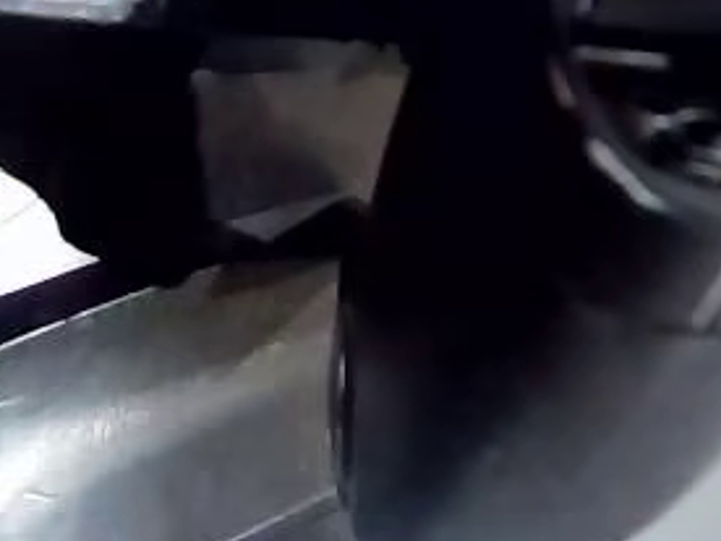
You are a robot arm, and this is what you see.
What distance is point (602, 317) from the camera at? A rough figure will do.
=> About 6 centimetres
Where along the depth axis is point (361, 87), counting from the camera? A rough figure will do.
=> About 9 centimetres
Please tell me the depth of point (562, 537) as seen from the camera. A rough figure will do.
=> About 8 centimetres
